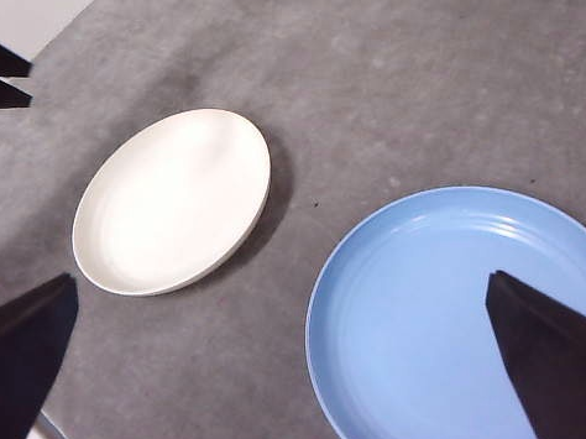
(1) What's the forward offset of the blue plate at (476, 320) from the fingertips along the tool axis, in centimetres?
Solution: About 19.5cm, forward only.
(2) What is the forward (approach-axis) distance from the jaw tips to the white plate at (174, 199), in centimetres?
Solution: Approximately 37.4cm.
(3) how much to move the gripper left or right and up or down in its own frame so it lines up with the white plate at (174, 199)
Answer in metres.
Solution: The gripper should go 0.102m left and 0.157m down.
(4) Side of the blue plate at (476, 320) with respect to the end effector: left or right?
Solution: The answer is right.
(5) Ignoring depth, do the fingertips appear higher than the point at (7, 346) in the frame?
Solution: Yes.
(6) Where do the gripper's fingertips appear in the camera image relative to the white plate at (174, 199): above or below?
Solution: The gripper's fingertips appear below the white plate at (174, 199) in the camera image.
